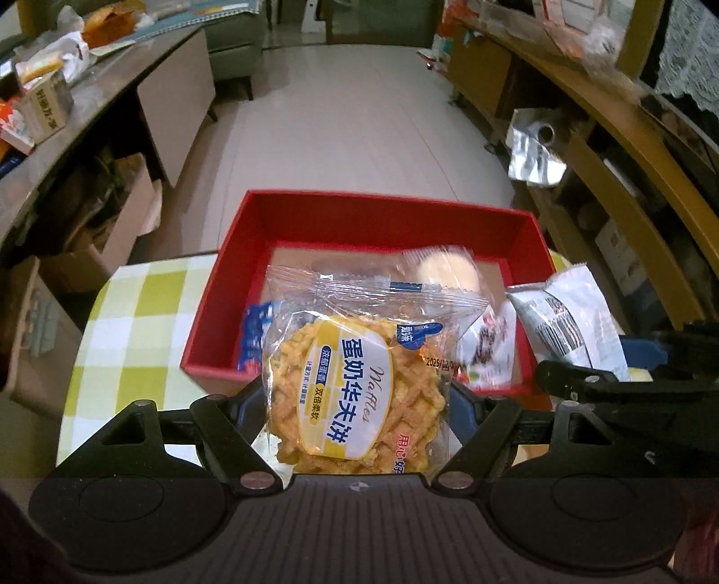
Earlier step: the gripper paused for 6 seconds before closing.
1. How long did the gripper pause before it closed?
It paused for 6 seconds.
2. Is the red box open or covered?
Open at the top
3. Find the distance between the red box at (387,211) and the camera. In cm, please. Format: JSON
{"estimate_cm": 31.0}
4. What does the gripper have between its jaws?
A wrapped waffle
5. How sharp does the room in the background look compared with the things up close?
The background looks softer and less detailed than the things up close.
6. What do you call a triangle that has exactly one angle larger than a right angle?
It is called an obtuse triangle.
